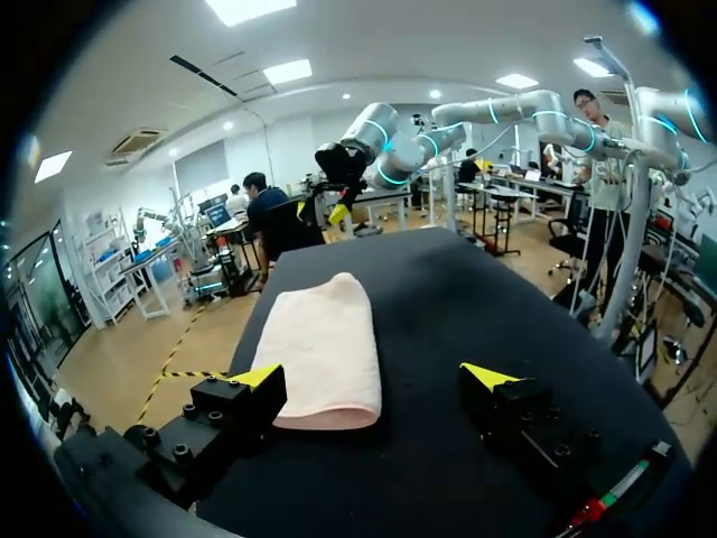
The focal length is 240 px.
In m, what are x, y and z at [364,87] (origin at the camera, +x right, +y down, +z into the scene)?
(-0.056, -2.916, 2.790)

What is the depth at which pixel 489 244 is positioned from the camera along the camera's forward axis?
2.573 m

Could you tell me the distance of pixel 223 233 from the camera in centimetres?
188.4

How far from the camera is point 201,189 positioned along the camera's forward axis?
3818 millimetres

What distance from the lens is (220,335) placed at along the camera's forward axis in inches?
66.41

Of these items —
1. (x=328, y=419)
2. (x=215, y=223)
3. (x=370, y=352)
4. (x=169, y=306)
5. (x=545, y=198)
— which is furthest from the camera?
(x=545, y=198)

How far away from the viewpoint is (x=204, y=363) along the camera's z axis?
1388 millimetres

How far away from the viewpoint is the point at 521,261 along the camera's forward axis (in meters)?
2.215

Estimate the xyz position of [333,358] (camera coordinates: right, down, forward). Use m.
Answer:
(-0.053, 0.122, 0.344)

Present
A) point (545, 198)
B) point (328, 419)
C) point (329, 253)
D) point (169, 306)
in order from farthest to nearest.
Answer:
point (545, 198) > point (169, 306) > point (329, 253) > point (328, 419)

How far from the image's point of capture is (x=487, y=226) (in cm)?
302.6

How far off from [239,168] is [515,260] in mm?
4831

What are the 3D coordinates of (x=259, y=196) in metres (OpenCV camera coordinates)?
(-0.915, -0.682, 1.767)

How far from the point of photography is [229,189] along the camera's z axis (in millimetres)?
3955

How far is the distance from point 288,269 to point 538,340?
0.702 metres

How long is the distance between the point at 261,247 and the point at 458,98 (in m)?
4.113

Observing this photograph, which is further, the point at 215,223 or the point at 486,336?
the point at 215,223

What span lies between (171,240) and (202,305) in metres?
1.187

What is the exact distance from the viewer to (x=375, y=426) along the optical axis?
0.259 meters

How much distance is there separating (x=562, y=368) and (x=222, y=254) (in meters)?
2.834

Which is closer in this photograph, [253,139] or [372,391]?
[372,391]

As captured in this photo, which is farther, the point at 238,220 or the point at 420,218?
the point at 420,218

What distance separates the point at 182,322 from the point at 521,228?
472.7 cm
